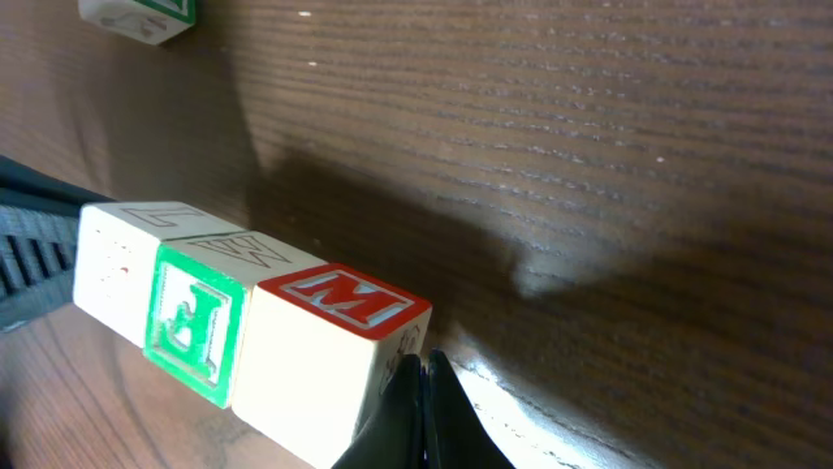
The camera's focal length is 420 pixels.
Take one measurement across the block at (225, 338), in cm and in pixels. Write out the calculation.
Actual size: about 4.4 cm
Edges: (201, 395), (270, 237)
Apparent size = sqrt((270 - 201)^2 + (395 - 237)^2) = 172 px
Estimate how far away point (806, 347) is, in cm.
7.5
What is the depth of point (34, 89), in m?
0.263
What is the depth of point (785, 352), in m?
0.077
